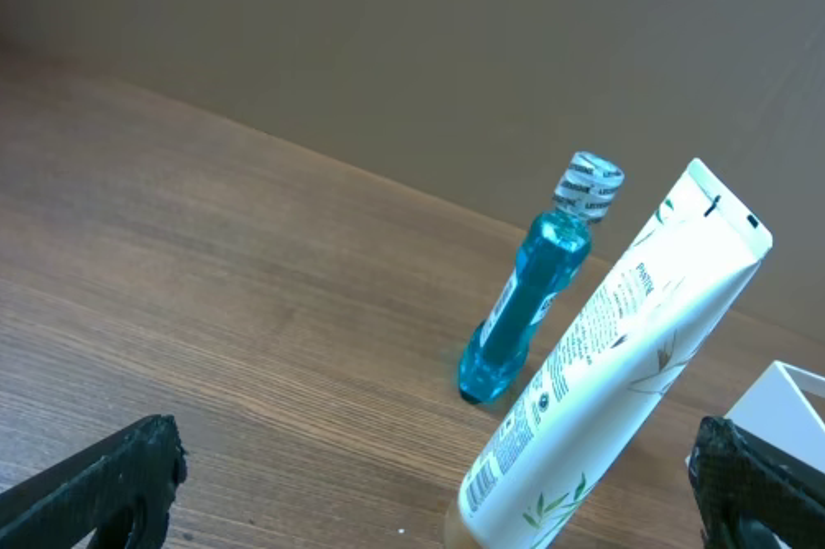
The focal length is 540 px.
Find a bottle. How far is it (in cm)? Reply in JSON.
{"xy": [556, 247], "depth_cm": 30.3}
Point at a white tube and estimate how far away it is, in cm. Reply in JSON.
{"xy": [676, 280], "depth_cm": 17.3}
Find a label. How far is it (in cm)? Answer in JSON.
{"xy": [511, 283], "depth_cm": 33.2}
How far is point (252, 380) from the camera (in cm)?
31.2
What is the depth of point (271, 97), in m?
0.595
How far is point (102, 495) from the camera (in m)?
0.074
